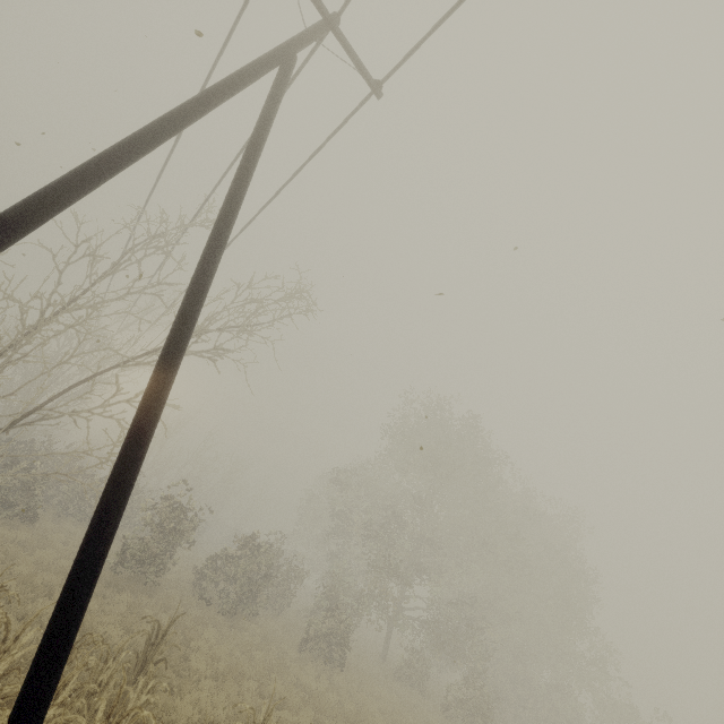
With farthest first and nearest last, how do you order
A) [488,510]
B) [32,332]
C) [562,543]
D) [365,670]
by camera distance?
[562,543]
[488,510]
[365,670]
[32,332]

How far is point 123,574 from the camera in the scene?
48.0 ft

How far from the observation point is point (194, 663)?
10.0 metres

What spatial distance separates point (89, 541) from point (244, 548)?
52.9 feet

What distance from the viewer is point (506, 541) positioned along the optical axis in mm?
23453

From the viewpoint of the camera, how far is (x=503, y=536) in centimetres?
2475

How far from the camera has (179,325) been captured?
14.0 feet

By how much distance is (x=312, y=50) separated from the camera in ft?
24.0

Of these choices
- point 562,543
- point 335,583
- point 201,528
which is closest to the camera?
point 335,583

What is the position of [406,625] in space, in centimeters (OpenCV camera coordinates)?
(259, 1522, 2095)

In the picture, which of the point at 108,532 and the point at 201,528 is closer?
the point at 108,532

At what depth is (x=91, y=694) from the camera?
635cm

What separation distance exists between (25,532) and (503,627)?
25989mm

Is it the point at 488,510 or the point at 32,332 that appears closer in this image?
the point at 32,332

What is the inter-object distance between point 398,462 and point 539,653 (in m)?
15.9

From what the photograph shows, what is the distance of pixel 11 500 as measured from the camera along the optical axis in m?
15.0

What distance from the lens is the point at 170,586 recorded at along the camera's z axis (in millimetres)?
17234

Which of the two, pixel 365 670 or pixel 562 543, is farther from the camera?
pixel 562 543

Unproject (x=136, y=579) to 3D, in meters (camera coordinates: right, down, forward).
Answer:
(-9.15, 8.83, 14.67)

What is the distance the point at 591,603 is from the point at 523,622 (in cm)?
548
